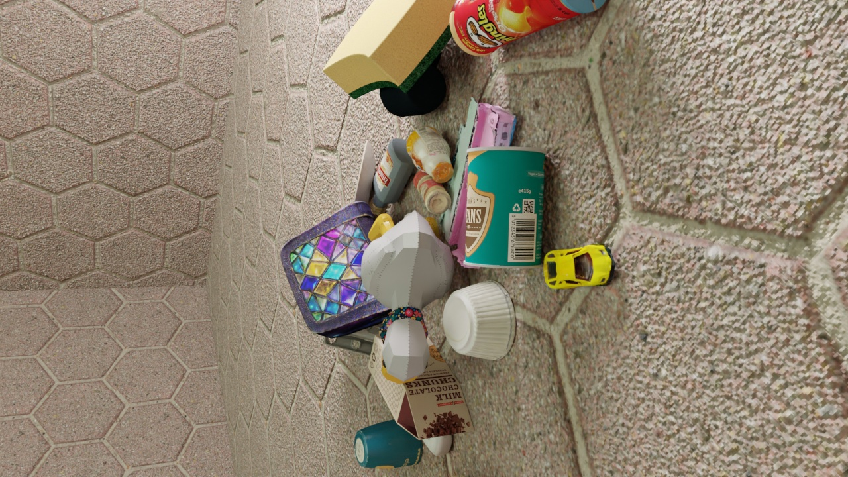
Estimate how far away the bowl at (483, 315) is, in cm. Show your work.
Edges: (485, 280), (485, 359)
Physical size ~ 11.2 cm
Size in pixels = 359 - 280 = 79 px
Focal length ~ 610 px
Distance from the camera = focal length * physical size / size in pixels = 610 * 11.2 / 79 = 86.5 cm
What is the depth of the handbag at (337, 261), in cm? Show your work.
Edges: (324, 219), (362, 329)
Physical size ~ 21.0 cm
Size in pixels = sqrt((362 - 324)**2 + (329 - 219)**2) = 116 px
Distance from the camera = focal length * physical size / size in pixels = 610 * 21.0 / 116 = 110.4 cm
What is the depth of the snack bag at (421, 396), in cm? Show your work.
Edges: (376, 336), (428, 438)
Physical size ~ 18.5 cm
Size in pixels = sqrt((428 - 376)**2 + (438 - 336)**2) = 114 px
Distance from the camera = focal length * physical size / size in pixels = 610 * 18.5 / 114 = 99.0 cm
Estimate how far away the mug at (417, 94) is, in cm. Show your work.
Edges: (386, 109), (444, 75)
Physical size ~ 11.2 cm
Size in pixels = sqrt((444 - 386)**2 + (109 - 75)**2) = 67 px
Distance from the camera = focal length * physical size / size in pixels = 610 * 11.2 / 67 = 102.0 cm
